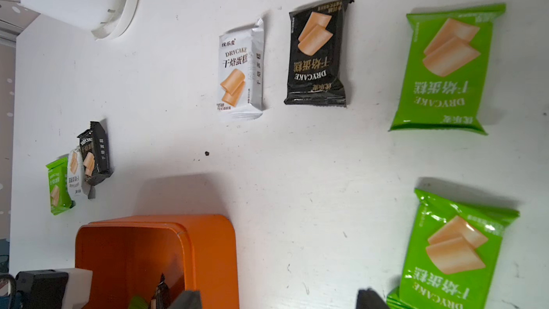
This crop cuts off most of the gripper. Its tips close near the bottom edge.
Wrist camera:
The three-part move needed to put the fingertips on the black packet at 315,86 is 29 mm right, 40 mm up and 144 mm forward.
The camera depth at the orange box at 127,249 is 334 mm.
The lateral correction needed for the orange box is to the left.
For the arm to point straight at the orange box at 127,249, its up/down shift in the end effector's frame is 163 mm down.
